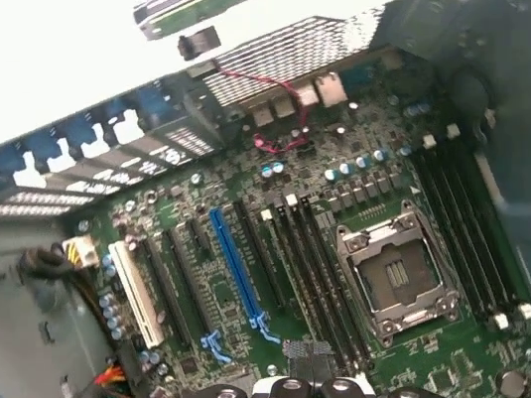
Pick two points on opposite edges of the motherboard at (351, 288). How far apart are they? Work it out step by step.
Actual size: about 31.5 cm
Edges: (146, 396), (496, 213)
Apparent size = sqrt((496 - 146)^2 + (396 - 213)^2) = 395 px
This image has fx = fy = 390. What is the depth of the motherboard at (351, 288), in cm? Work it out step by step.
Depth = focal length * actual size / apparent size = 390 * 31.5 / 395 = 31.1 cm
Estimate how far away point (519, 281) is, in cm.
30.7
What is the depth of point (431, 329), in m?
0.31
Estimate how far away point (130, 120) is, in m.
0.21
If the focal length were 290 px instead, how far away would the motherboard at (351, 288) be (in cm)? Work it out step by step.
Depth = focal length * actual size / apparent size = 290 * 31.5 / 395 = 23.1 cm
